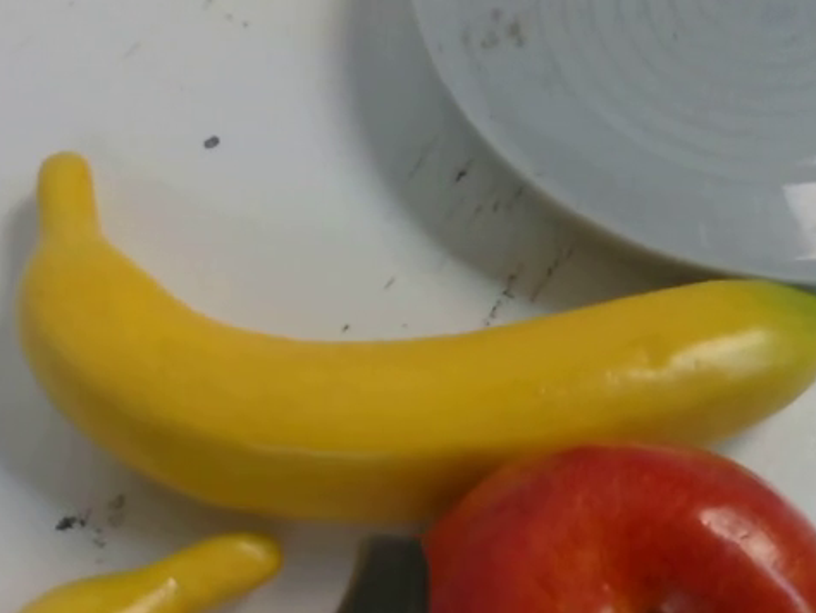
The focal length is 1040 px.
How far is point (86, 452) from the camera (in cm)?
24.4
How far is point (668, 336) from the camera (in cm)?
20.4
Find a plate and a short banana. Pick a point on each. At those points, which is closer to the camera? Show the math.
Plate: at (706, 114), depth ≈ 26.1 cm
Short banana: at (240, 417), depth ≈ 20.1 cm
Comparison: 20.1 < 26.1
Closer: short banana
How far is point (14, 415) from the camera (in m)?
0.248
